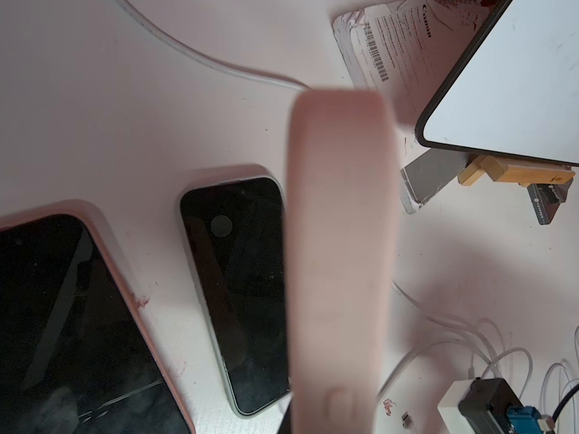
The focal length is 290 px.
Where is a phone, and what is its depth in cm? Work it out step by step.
Location: (231, 213)
Endpoints: (226, 183), (279, 397)
Size in the image = √((279 - 226)² + (397 - 183)²) = 220 px
True size ≈ 14.5 cm
Distance = focal length · true size / size in the image = 290 · 14.5 / 220 = 19.1 cm
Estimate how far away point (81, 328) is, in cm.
15.1
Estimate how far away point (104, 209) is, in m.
0.169
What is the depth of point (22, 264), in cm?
14.0
